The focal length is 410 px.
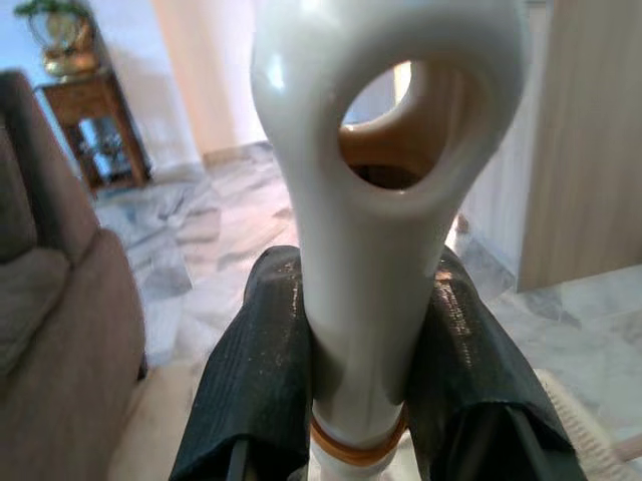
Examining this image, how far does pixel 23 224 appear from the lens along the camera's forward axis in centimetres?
79.5

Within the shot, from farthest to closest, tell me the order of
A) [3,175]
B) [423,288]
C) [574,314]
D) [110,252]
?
[574,314] → [110,252] → [3,175] → [423,288]

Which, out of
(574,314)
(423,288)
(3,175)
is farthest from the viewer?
(574,314)

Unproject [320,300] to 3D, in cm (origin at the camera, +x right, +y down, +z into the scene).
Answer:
(-0.1, 0.9, 6.3)

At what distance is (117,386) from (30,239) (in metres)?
0.350

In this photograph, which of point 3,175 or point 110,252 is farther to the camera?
point 110,252

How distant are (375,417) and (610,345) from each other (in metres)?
1.169

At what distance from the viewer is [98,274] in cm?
88.1

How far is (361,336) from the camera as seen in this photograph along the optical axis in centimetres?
6.4

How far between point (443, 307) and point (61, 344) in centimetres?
89.2

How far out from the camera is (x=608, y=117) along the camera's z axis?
0.961 m

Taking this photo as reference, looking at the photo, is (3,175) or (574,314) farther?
(574,314)

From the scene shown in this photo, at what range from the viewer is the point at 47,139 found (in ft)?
2.779

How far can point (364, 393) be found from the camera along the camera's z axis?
73mm

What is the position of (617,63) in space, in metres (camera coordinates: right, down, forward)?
(0.639, -0.382, 0.894)

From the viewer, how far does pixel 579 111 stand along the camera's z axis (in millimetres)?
938

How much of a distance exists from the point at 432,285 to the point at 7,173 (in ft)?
3.119

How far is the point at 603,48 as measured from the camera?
874 millimetres

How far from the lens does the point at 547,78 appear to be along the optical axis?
2.920 ft

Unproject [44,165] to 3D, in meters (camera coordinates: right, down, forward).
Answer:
(-0.570, -0.147, 0.827)

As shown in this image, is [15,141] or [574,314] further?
[574,314]

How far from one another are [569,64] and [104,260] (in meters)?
1.108

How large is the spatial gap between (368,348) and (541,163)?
1.083 metres
